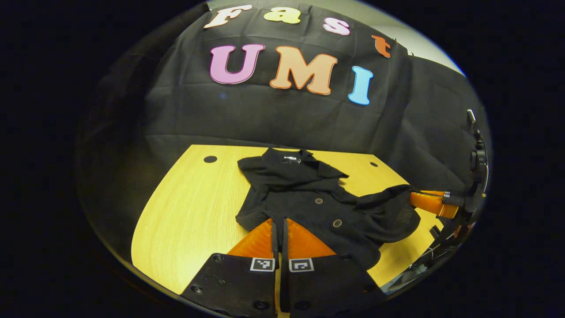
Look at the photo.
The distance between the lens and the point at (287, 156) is 0.583m.
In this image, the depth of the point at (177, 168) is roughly 0.356m.
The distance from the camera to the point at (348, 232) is 0.223m.
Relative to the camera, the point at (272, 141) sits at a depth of 0.764m.
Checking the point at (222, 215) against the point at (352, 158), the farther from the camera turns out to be the point at (352, 158).
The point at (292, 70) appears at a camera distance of 0.570m.
